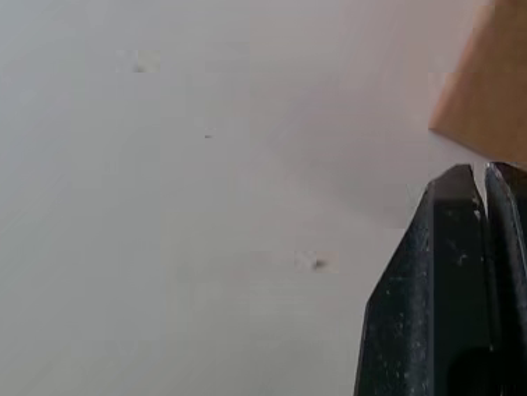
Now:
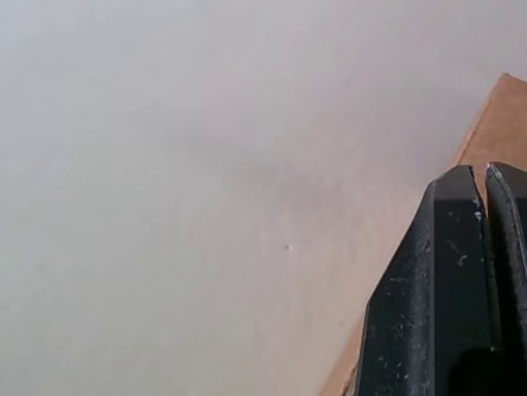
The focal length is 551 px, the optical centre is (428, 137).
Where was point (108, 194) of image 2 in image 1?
out of view
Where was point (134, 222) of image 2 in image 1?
out of view
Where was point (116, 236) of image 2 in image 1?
out of view
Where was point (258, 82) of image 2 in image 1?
out of view
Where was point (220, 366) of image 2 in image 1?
[369, 54]
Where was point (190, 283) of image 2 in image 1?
[335, 3]
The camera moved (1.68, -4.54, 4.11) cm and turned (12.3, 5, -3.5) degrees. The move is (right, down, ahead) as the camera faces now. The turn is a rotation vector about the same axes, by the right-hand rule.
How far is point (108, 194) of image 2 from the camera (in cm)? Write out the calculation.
Match in image 1: out of view, so can't triangulate
Depth ≈ 15.0 cm
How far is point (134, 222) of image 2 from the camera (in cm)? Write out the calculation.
Match in image 1: out of view, so can't triangulate
Depth ≈ 14.7 cm
